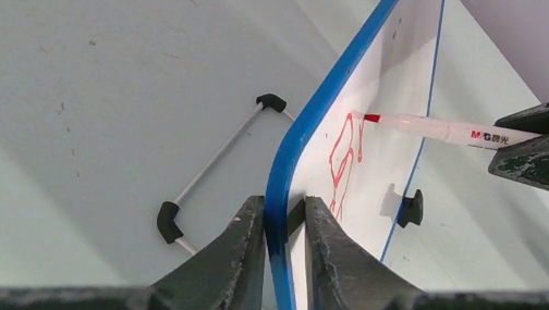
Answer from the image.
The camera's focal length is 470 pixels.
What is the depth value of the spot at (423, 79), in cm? Close to 35.6 cm.
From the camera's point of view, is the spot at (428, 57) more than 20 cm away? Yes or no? Yes
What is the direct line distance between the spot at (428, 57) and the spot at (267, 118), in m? roughly 0.137 m
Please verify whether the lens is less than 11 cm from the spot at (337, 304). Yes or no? Yes
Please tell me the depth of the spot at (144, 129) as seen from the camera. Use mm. The camera is 326 mm from the spot at (144, 129).
